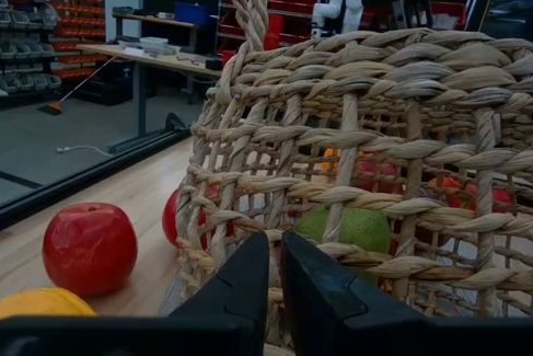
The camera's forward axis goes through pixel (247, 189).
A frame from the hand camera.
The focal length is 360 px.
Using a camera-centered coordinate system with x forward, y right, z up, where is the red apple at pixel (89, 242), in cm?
(29.3, -13.1, -4.5)
